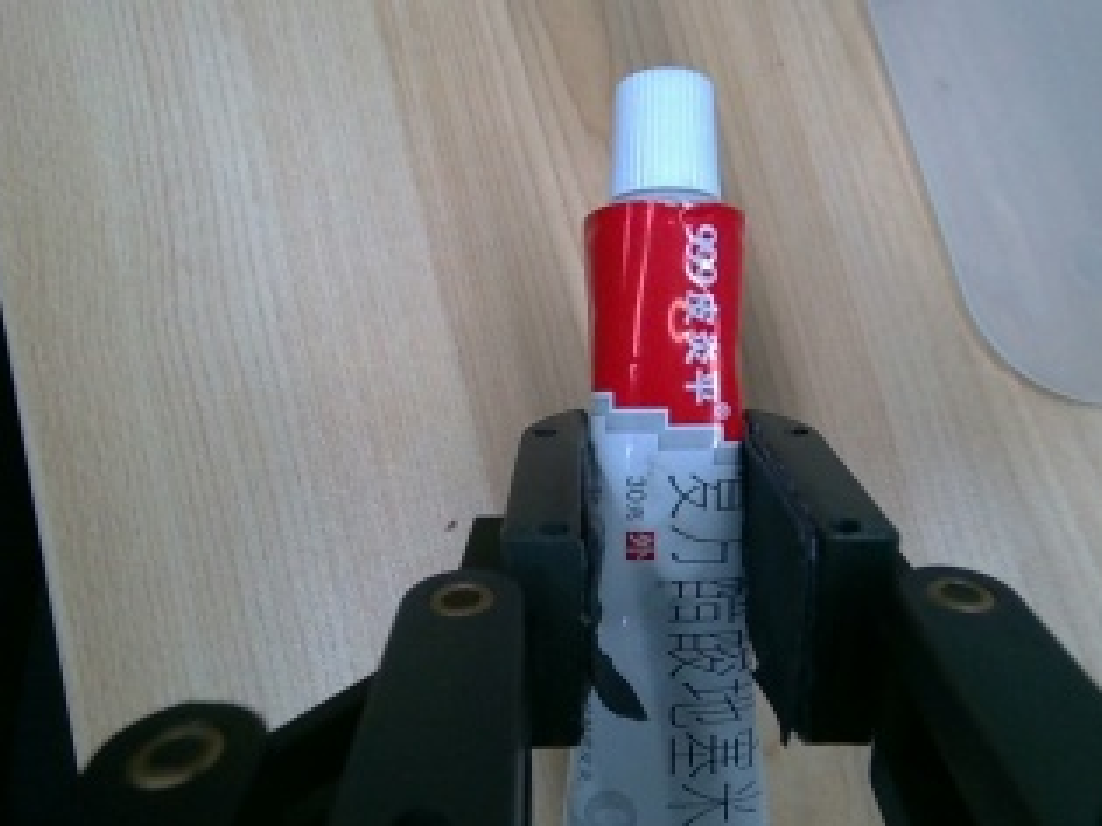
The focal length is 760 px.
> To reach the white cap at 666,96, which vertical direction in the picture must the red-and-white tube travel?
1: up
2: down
1
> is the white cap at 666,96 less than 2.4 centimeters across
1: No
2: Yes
2
